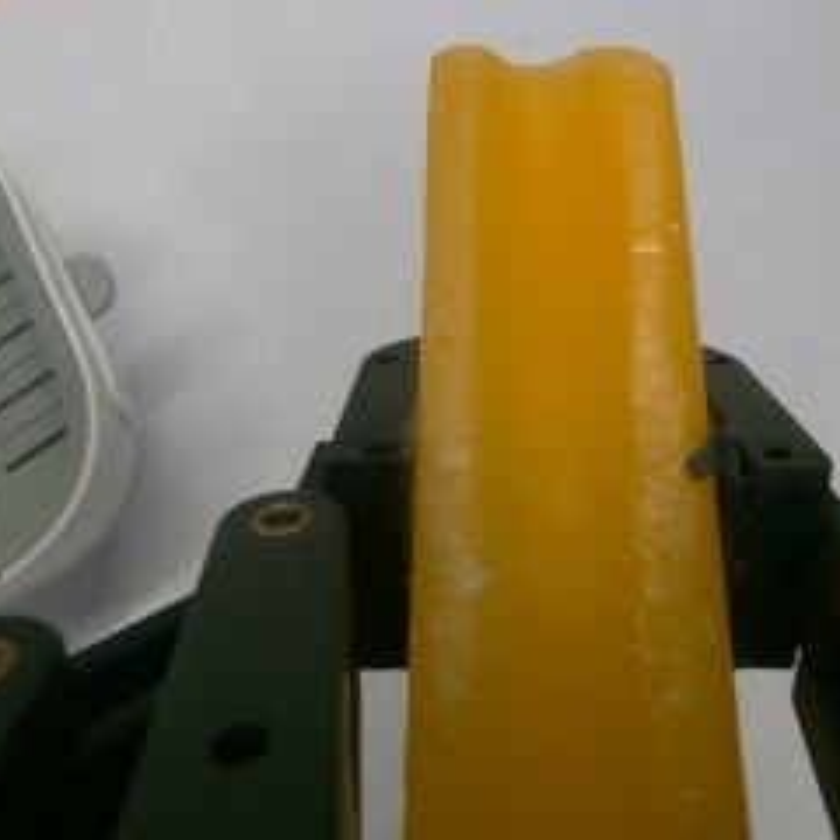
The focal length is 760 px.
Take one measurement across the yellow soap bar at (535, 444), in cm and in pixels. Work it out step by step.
Actual size ≈ 3.1 cm
Endpoints: (418, 444), (701, 444)
Size in pixels = 701 - 418 = 283 px
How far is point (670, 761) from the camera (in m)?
0.071
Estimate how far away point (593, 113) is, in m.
0.097
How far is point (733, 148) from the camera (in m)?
0.274
